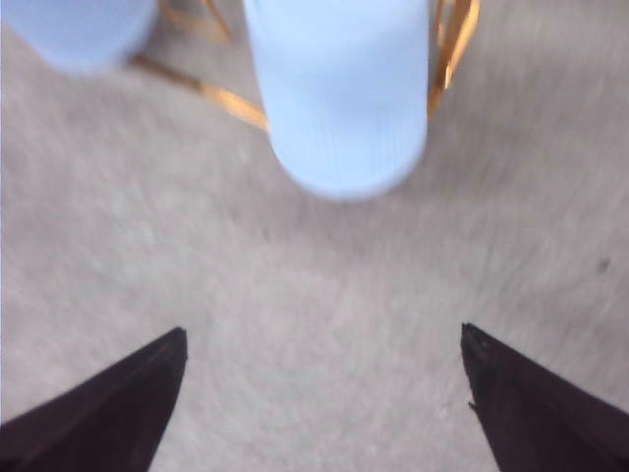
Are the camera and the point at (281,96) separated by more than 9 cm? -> yes
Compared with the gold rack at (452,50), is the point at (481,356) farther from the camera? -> no
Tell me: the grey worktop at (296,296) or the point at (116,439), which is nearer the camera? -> the point at (116,439)
